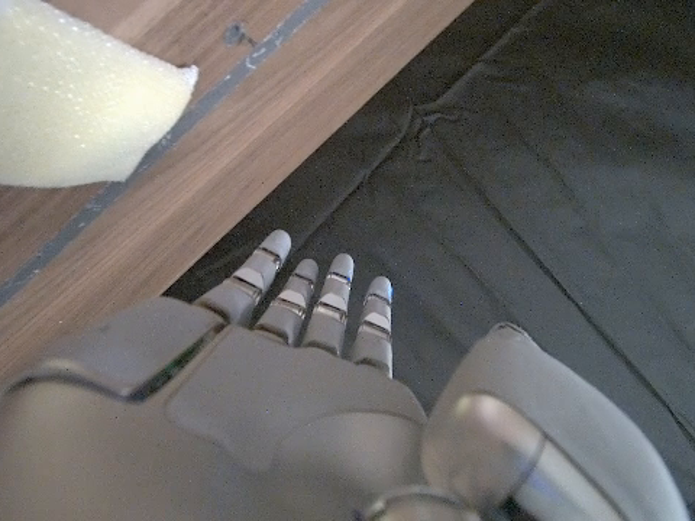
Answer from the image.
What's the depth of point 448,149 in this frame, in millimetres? approximately 447 millimetres
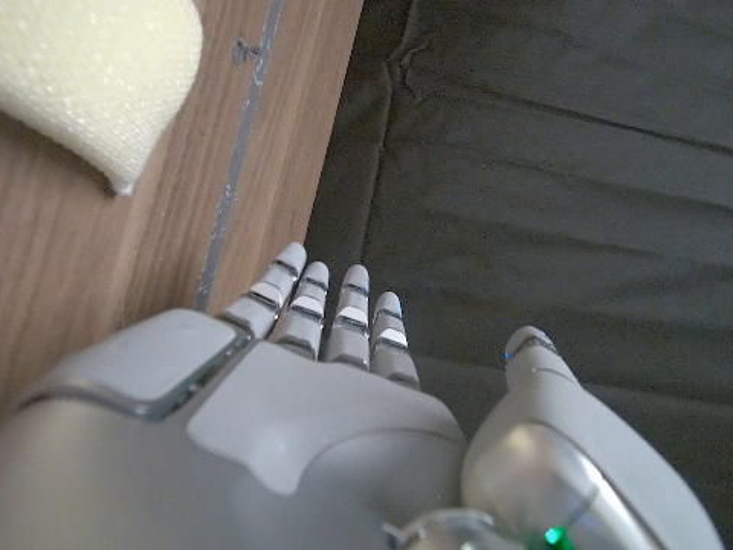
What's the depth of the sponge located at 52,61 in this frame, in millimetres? approximately 92 millimetres
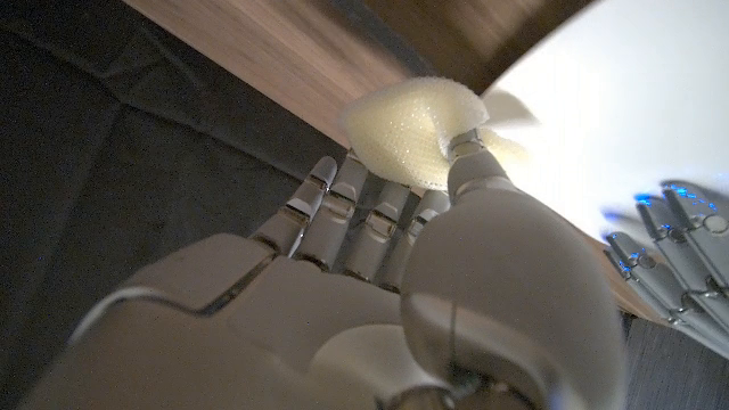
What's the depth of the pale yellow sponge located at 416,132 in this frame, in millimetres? approximately 117 millimetres
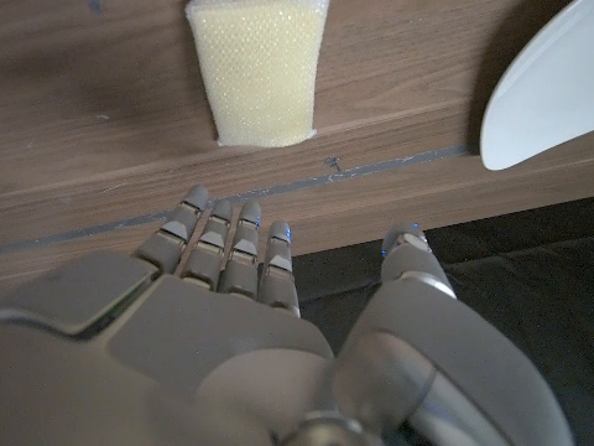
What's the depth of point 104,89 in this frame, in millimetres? approximately 161 millimetres
